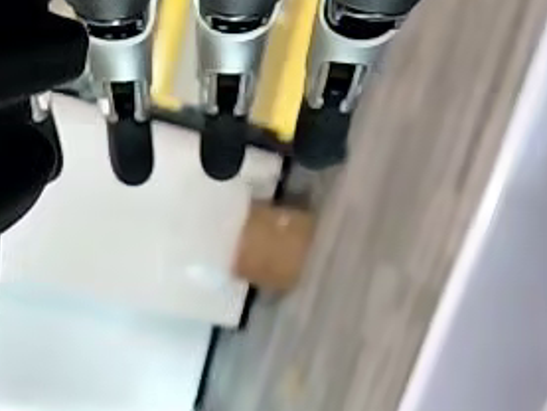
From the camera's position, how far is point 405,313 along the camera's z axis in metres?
1.299

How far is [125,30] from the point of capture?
15.0 cm

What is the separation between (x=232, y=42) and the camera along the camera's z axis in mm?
153

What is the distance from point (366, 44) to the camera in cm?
14.3

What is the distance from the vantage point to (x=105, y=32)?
0.148 meters
